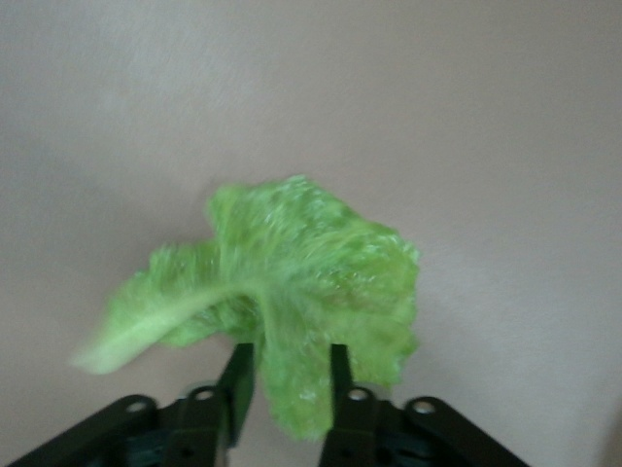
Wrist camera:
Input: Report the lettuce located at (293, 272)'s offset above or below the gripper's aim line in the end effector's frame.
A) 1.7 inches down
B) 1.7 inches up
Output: B) 1.7 inches up
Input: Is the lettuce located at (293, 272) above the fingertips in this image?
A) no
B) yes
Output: B) yes
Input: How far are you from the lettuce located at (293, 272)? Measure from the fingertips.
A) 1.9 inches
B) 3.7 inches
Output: A) 1.9 inches
